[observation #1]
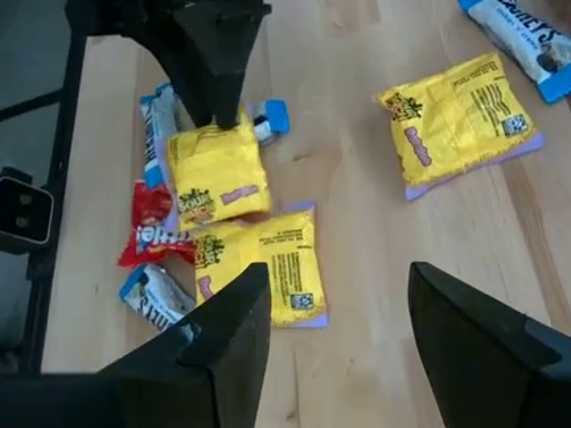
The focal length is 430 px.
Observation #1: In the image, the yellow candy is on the right.
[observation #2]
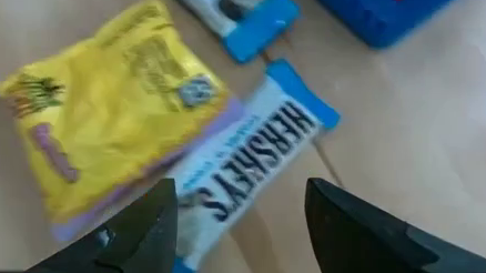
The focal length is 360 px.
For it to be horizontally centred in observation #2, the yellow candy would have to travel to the right.
